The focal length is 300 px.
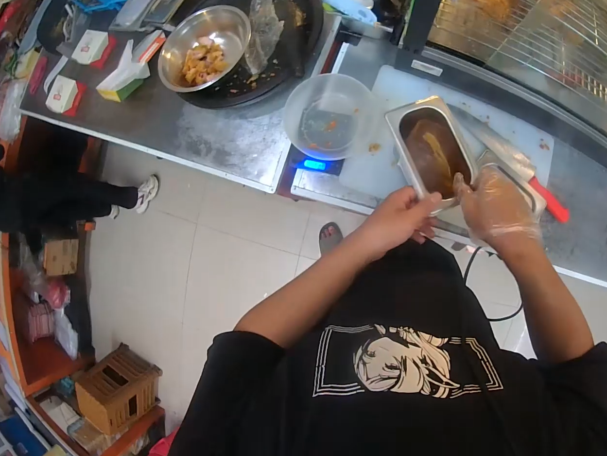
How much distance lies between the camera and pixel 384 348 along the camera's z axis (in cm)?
25.1

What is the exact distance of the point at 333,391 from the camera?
0.687 ft

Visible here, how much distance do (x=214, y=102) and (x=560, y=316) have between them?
71.1 cm

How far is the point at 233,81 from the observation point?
576 mm

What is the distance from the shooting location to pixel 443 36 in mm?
422

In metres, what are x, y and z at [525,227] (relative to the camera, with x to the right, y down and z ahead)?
(0.270, 0.001, 0.295)

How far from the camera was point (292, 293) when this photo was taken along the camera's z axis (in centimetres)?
39.4

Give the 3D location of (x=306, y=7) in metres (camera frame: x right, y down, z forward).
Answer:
(-0.015, -0.474, 0.525)

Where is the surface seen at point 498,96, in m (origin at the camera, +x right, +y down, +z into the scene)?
(0.420, -0.294, 0.514)

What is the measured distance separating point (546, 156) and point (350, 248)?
1.699 ft

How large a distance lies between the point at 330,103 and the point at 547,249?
0.572 meters

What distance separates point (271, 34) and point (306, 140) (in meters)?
0.231

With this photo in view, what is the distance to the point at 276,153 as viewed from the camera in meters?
0.612

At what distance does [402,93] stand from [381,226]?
33.3cm

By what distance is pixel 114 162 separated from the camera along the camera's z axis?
5.035 feet

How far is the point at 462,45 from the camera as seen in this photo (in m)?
0.419

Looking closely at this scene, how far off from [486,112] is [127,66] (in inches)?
35.35

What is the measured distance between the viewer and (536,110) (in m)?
0.495
